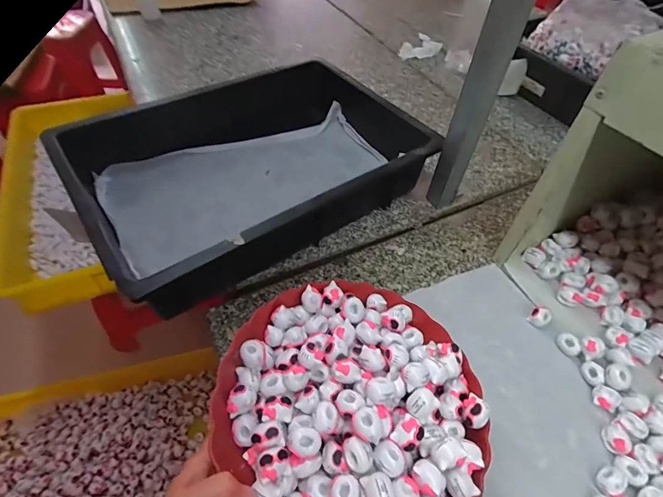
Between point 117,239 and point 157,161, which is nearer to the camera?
point 117,239

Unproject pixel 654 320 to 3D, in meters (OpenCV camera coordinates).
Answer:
(0.376, 0.084, 0.438)

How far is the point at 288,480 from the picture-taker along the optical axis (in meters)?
0.304

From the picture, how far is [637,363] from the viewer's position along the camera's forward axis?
414 mm

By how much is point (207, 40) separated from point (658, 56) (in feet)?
2.928

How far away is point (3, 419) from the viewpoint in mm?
928

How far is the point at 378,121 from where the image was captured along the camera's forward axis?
62.9cm

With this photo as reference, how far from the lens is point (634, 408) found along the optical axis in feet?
1.255

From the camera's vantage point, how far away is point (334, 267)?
1.644ft

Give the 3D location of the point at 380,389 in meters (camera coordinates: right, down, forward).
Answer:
(0.041, 0.118, 0.314)

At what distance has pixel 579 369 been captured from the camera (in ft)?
1.373

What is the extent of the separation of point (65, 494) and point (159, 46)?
1015 millimetres

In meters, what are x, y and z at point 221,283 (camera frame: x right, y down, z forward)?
(-0.127, 0.040, 0.434)

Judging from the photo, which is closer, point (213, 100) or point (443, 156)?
point (443, 156)

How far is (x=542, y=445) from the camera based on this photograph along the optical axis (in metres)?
0.373

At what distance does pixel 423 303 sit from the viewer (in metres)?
0.469

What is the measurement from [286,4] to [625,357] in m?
1.192

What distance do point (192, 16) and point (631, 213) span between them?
41.29 inches

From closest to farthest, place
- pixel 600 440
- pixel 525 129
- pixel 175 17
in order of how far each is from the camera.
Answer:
pixel 600 440
pixel 525 129
pixel 175 17

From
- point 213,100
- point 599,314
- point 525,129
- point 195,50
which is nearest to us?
point 599,314

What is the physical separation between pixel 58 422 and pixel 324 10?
1.317 m

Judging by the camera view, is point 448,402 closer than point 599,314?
Yes

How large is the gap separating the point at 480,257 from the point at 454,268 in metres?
0.045
